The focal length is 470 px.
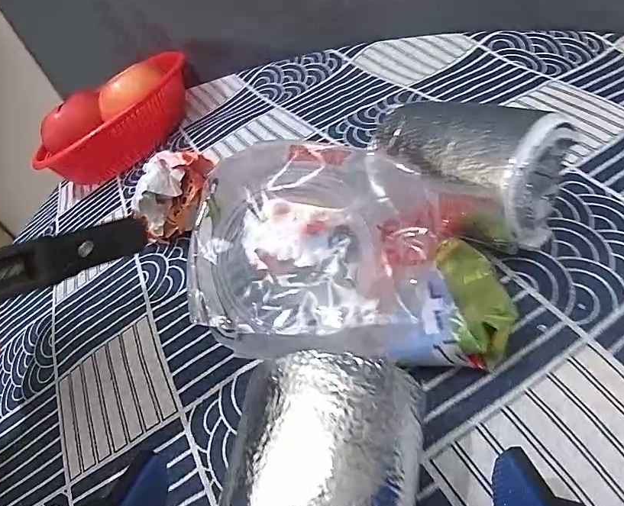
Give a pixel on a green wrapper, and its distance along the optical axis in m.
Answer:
(476, 301), 0.150 m

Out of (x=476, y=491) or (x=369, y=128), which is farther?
(x=369, y=128)

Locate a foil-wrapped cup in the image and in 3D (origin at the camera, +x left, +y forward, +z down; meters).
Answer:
[476, 164], at (-0.054, 0.149, -0.031)

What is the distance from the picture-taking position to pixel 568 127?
151 mm

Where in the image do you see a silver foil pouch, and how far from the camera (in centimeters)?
(324,499), 9.8 centimeters

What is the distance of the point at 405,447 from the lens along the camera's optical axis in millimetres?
110

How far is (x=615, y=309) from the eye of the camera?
150 mm

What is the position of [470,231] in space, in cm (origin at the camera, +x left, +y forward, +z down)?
(-5.7, 16.4, -0.9)

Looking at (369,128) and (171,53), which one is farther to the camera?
(171,53)

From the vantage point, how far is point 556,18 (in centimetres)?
30.2

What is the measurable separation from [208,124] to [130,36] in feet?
0.581

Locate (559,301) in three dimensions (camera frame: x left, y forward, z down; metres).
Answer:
(-0.095, 0.163, 0.016)

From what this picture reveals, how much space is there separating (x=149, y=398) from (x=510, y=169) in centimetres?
18.1

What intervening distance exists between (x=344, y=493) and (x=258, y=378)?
0.138ft

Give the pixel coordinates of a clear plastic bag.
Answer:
[286,256]

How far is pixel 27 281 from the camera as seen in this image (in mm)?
152

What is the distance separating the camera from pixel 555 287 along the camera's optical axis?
0.550 feet

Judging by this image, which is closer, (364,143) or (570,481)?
(570,481)

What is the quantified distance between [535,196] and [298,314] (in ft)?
0.310

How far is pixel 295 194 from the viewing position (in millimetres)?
129

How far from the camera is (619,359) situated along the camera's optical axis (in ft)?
0.447
